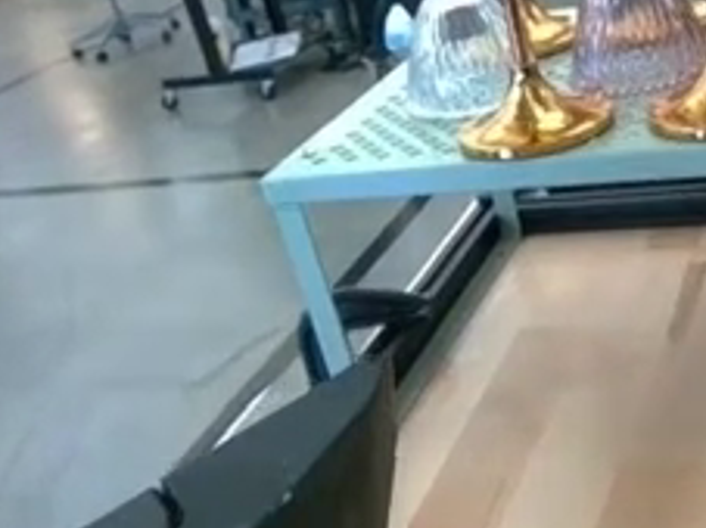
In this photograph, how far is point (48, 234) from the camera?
11.772 ft

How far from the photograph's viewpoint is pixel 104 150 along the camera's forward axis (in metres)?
4.18

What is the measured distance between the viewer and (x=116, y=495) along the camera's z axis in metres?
2.17

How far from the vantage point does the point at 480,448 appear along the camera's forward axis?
509 millimetres

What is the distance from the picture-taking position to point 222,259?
3005mm

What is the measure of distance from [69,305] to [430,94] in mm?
2686

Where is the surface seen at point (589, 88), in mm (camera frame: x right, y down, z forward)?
(105, -78, 436)

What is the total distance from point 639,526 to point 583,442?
6.5cm

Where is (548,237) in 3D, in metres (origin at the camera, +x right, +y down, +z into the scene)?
(0.134, -0.018, 0.675)

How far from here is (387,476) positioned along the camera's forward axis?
0.10 metres

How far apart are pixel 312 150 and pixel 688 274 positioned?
0.24 m

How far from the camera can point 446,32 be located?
462mm

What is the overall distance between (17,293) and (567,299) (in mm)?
2856

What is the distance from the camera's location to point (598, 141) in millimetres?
395

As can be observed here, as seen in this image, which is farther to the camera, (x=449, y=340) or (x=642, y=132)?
(x=449, y=340)

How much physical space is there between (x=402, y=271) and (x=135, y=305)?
2356 millimetres

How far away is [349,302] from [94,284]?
2.65 metres

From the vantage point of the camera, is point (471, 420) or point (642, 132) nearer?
point (642, 132)

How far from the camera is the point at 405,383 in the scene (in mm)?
577

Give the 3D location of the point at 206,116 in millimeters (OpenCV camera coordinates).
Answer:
(-568, -602, 4241)
